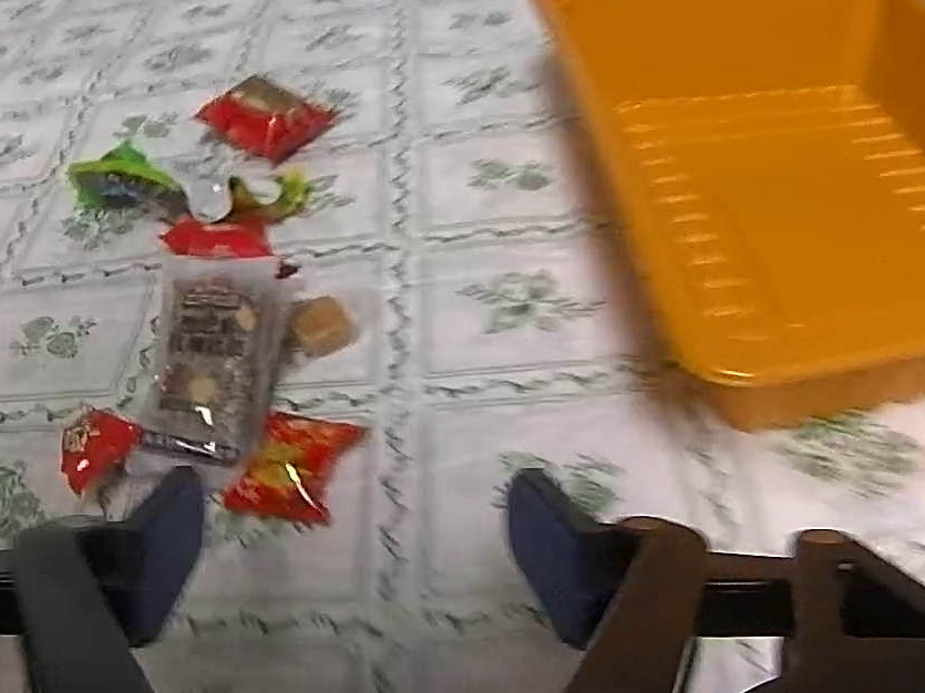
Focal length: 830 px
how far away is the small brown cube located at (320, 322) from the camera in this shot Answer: Roughly 31.4 cm from the viewpoint.
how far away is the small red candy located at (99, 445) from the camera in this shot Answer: Roughly 26.9 cm from the viewpoint.
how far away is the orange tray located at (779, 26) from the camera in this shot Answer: Roughly 38.5 cm from the viewpoint.
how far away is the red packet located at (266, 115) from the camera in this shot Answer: Roughly 41.6 cm from the viewpoint.
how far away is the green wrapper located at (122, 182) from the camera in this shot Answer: Roughly 39.4 cm from the viewpoint.
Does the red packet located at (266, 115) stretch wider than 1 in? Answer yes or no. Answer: Yes.
